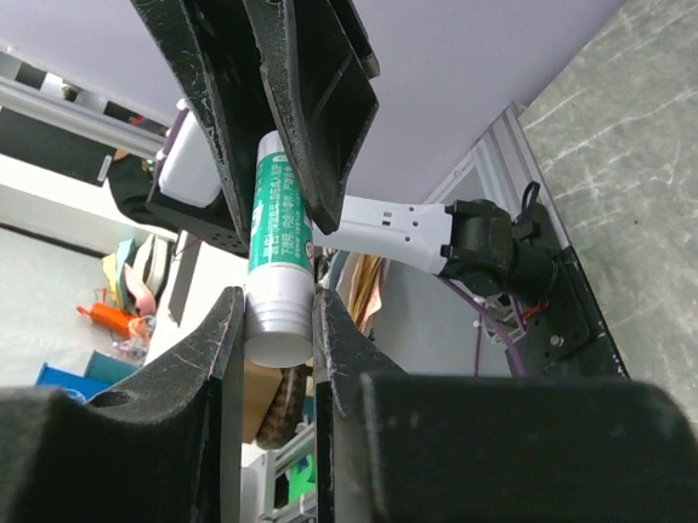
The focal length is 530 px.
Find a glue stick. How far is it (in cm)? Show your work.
Location: (279, 280)
Edges: (250, 248), (312, 250)
Span in the image = √((312 - 250)² + (250 - 248)²) = 62 px
True span ≈ 1.8 cm
Depth = focal length × true span / span in the image = 530 × 1.8 / 62 = 15.4 cm
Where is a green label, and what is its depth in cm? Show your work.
Location: (279, 228)
Edges: (254, 210), (305, 211)
Span in the image = √((305 - 254)² + (211 - 210)²) = 51 px
True span ≈ 1.5 cm
Depth = focal length × true span / span in the image = 530 × 1.5 / 51 = 15.6 cm
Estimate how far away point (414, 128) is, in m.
0.814
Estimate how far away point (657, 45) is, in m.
0.573
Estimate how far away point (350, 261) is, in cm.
92.1
